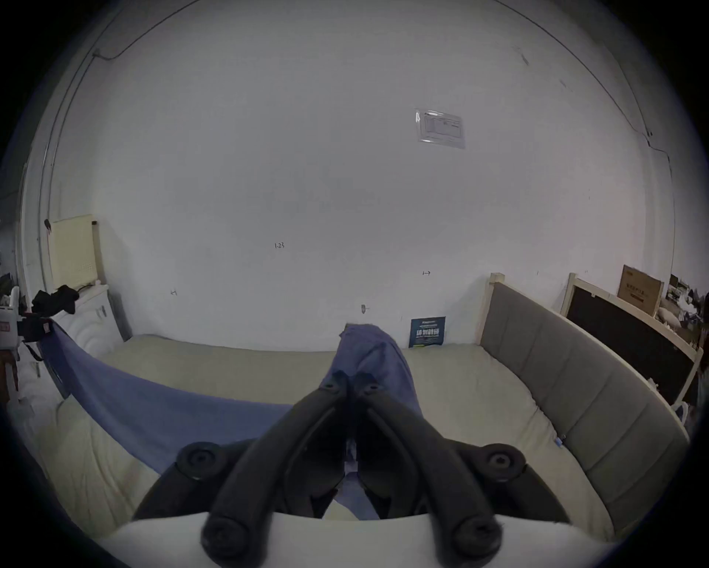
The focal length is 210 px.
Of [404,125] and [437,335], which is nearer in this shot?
[404,125]

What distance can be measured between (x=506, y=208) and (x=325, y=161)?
0.850m

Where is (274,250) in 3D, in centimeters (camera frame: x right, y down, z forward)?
(-32.1, -13.6, 80.2)

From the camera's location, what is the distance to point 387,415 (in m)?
0.069

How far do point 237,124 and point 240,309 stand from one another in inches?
32.62

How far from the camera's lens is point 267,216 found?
0.760 meters

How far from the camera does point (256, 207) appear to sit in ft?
2.446

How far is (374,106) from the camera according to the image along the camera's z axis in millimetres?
644

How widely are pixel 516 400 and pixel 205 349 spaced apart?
1330mm

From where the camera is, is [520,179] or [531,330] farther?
[520,179]

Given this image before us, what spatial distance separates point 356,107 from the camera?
0.644 meters

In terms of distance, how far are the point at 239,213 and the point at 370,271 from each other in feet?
1.945

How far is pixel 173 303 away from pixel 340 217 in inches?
38.51

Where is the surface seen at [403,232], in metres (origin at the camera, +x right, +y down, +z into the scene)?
(0.196, -0.209, 0.809)

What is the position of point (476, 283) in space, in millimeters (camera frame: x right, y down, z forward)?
(580, -6, 892)

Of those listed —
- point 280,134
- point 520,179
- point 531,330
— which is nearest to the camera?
point 531,330

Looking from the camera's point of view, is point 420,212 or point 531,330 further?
point 420,212

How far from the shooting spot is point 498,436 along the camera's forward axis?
15.55 inches

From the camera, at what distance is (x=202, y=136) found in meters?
0.617

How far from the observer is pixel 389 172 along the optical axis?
736mm

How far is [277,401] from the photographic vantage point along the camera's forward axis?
23.62 inches

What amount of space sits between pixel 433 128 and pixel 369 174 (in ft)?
1.179

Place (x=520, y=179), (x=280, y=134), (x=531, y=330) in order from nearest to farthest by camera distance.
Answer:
(x=531, y=330)
(x=280, y=134)
(x=520, y=179)
